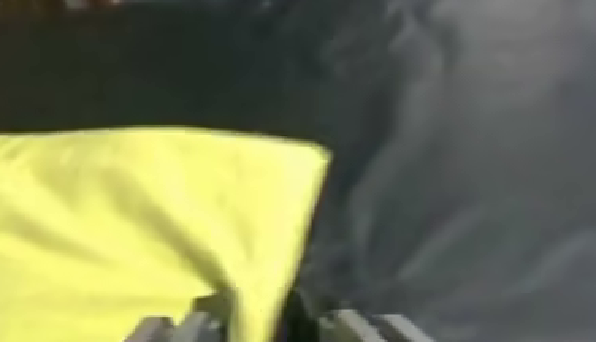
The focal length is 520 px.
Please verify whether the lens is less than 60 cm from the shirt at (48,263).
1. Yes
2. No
1
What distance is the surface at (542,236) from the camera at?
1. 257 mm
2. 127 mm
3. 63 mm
1
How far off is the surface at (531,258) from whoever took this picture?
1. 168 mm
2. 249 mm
2
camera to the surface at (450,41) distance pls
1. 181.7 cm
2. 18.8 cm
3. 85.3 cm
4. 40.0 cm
4
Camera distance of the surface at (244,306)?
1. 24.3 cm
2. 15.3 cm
1
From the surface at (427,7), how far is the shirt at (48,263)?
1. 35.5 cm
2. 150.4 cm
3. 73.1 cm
1
